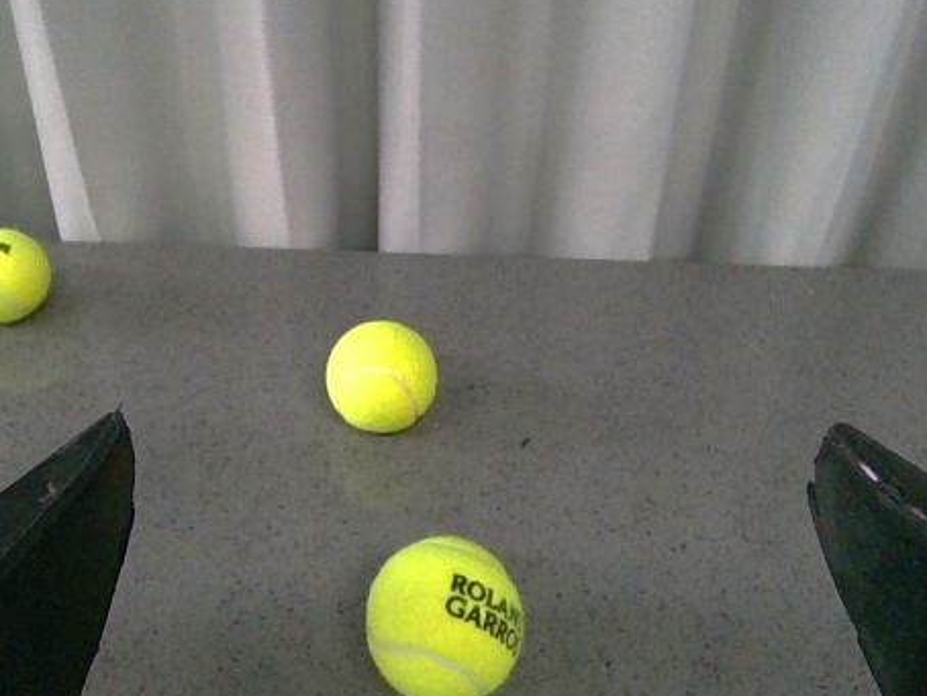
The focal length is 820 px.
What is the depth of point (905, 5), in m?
0.56
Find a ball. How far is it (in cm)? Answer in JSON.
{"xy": [444, 615], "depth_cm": 32.6}
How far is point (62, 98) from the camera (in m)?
0.62
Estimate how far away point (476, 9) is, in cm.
59.2
